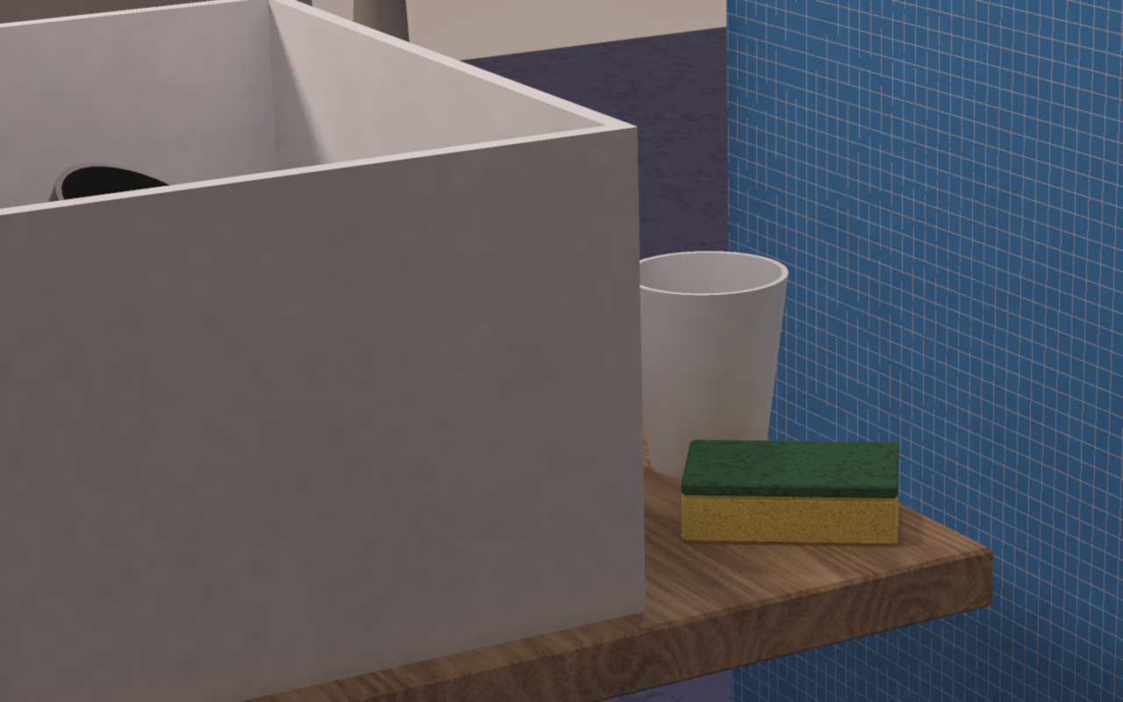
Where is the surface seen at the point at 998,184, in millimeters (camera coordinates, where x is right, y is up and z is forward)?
(287, 109, 1903)

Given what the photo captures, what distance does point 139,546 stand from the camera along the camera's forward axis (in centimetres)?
116.5

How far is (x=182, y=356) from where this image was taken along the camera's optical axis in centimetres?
115.4

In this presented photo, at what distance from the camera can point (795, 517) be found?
4.457 ft

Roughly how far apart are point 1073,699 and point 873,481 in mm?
621

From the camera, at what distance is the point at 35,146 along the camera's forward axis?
151.3cm

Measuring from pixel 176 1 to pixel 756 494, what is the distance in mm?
741

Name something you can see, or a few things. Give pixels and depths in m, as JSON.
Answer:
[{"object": "sponge", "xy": [790, 492], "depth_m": 1.355}]

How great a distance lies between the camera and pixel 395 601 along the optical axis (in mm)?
1227

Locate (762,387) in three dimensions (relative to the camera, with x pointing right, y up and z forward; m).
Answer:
(0.101, -0.018, 1.448)

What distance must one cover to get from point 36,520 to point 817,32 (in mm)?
1045

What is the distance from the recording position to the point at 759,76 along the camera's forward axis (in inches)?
84.43

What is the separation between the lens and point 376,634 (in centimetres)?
122.7

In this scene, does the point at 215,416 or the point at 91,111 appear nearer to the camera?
the point at 215,416

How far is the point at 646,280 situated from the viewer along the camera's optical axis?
4.852ft

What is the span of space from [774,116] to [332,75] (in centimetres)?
70.2

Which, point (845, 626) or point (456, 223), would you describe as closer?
point (456, 223)

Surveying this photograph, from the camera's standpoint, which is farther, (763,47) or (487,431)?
(763,47)
